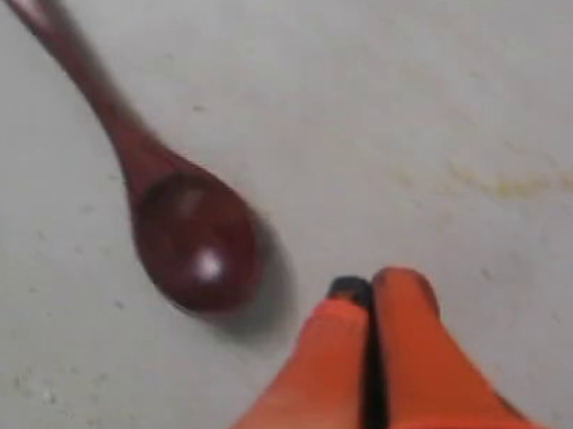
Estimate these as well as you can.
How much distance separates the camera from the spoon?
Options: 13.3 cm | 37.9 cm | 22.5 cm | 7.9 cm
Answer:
22.5 cm
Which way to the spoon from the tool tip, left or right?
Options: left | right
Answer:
left
